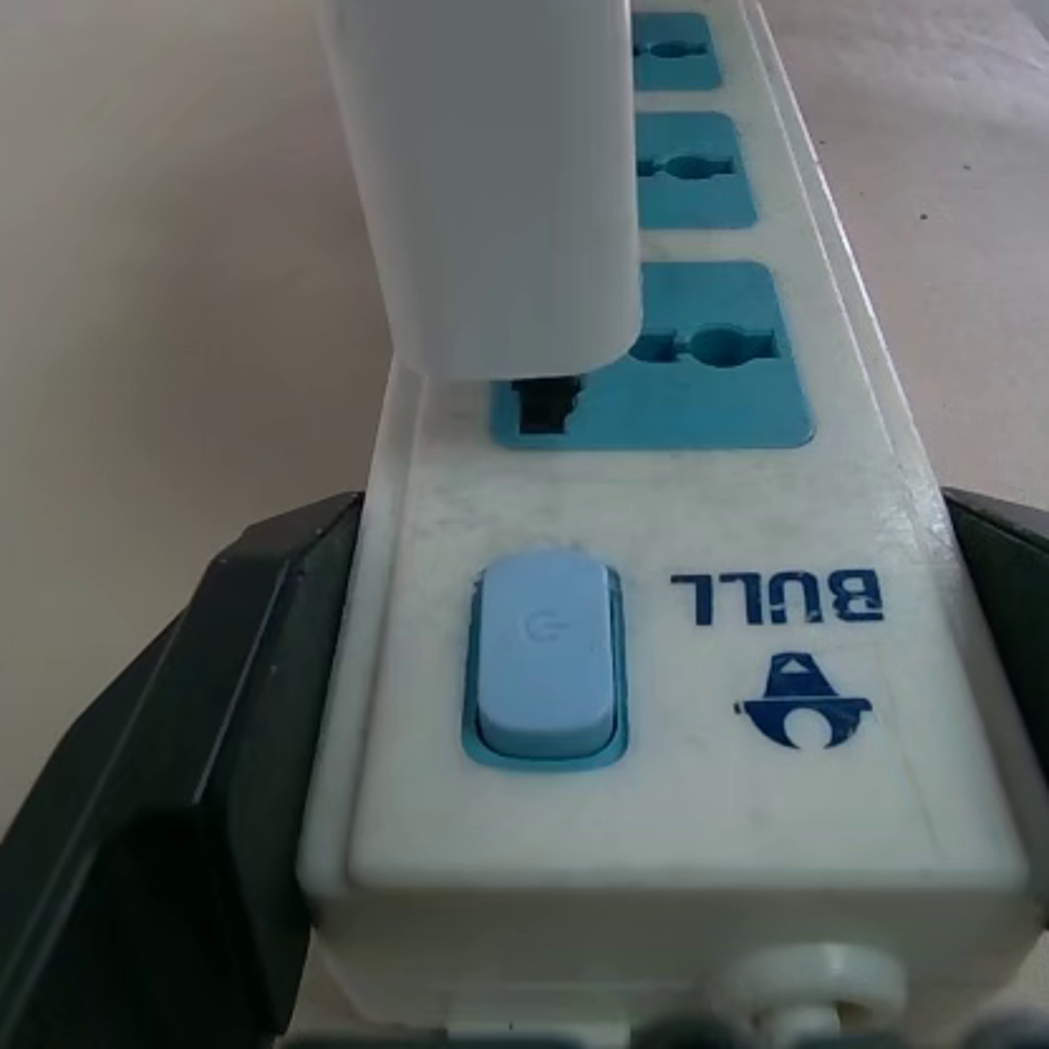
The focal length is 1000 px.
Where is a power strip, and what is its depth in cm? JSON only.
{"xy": [815, 823], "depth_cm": 7.0}
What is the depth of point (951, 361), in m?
0.162
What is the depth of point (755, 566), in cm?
8.6
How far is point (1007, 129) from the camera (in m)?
0.221
